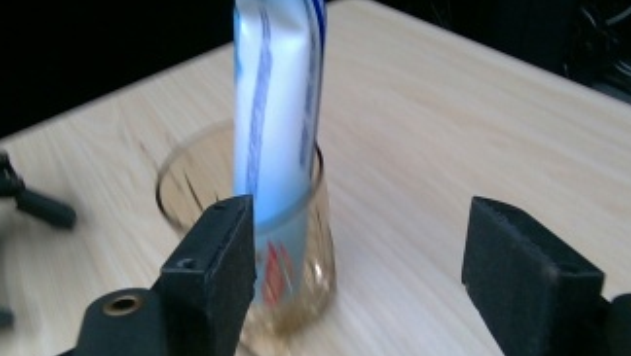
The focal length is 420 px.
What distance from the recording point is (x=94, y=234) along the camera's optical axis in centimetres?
31.9

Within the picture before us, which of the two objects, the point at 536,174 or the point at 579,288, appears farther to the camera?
the point at 536,174

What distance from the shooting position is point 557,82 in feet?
1.208

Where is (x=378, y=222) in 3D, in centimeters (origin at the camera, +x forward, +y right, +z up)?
(28.8, 4.3, -3.1)

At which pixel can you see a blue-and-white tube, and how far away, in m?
(281, 98), 0.165 m

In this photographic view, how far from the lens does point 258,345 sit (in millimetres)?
235

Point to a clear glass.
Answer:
(296, 261)

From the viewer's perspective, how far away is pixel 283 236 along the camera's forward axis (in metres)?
0.179

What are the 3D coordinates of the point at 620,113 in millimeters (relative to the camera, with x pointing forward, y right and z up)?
(330, 239, 50)

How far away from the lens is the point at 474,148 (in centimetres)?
32.5

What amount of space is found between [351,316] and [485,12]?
1291mm

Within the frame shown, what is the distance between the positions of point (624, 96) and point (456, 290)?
4.759ft

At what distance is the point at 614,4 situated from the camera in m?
1.259

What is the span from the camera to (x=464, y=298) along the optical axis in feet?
0.789

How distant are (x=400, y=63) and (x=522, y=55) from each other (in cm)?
102.2

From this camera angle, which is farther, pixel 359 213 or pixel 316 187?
pixel 359 213

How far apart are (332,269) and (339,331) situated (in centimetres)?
3.7

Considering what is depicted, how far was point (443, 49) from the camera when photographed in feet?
1.427

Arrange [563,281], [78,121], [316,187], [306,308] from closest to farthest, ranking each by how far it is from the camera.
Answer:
[563,281] < [316,187] < [306,308] < [78,121]
